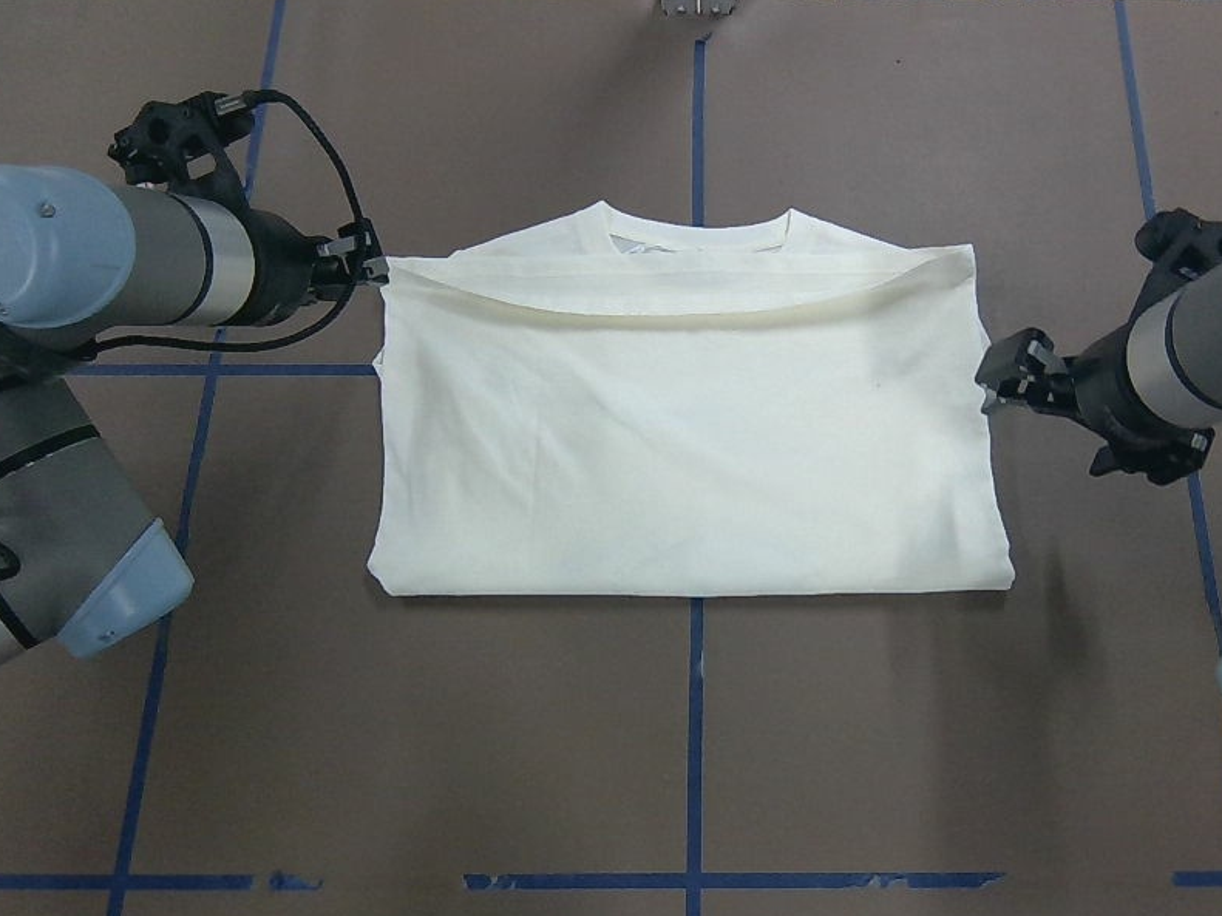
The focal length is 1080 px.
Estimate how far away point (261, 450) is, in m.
0.867
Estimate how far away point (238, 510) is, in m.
0.853
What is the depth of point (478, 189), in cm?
96.7
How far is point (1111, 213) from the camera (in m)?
0.965
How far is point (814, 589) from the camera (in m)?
0.825
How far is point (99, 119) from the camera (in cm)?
97.1
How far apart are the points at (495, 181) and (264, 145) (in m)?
0.211
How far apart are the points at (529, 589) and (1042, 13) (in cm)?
73.7
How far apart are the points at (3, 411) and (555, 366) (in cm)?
41.0
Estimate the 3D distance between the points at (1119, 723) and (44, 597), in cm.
69.8
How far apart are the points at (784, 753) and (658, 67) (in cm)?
64.2
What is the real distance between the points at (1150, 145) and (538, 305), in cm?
57.1
